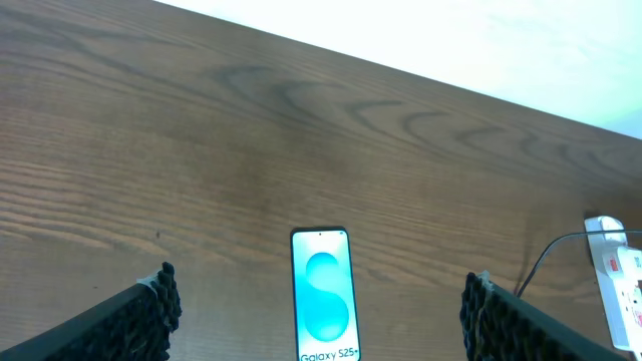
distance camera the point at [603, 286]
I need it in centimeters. The point at [603, 286] sits about 51.9 cm away.
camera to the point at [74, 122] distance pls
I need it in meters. The point at [74, 122] sits about 0.382 m away.
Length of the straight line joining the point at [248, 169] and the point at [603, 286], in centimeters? Roughly 58.5 cm.
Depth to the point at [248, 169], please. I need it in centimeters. Approximately 42.3 cm.
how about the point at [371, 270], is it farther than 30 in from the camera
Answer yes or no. No
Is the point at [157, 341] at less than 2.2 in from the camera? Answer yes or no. No
